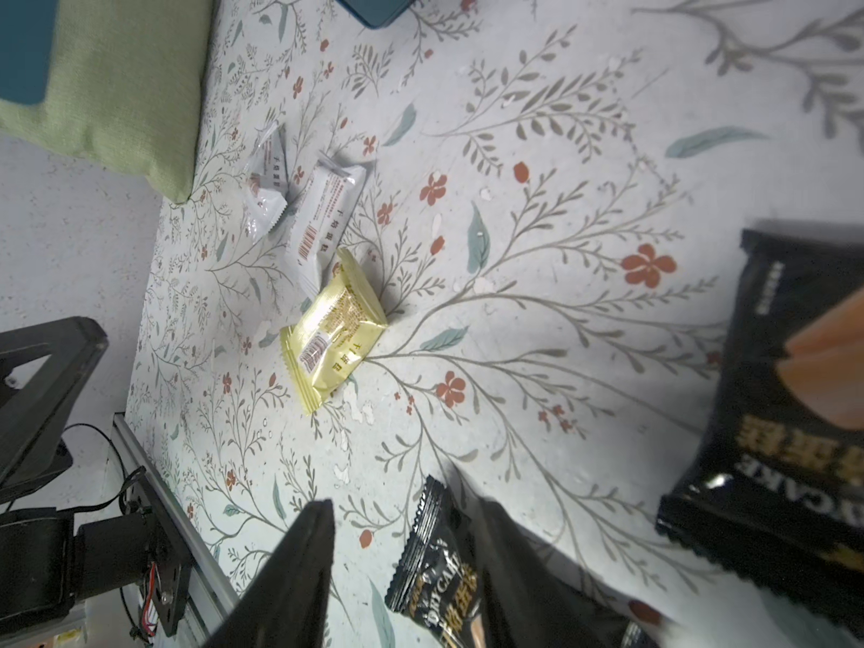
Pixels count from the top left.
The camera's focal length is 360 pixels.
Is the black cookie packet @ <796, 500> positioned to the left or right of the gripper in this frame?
right
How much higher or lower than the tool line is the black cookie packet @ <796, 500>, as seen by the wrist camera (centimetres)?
1.6 up
